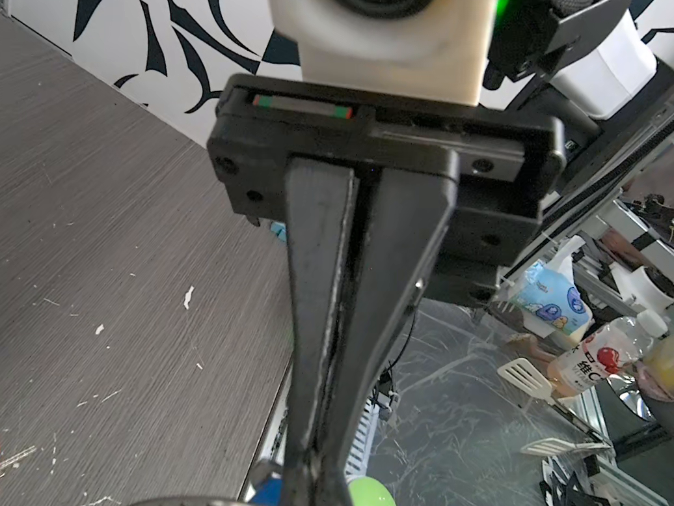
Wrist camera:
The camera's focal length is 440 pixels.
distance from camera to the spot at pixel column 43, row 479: 359 mm
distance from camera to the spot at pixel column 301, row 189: 115 mm
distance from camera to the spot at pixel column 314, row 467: 92 mm
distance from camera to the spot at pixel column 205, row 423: 460 mm
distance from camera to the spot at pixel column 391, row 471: 540 mm
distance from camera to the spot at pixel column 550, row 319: 821 mm
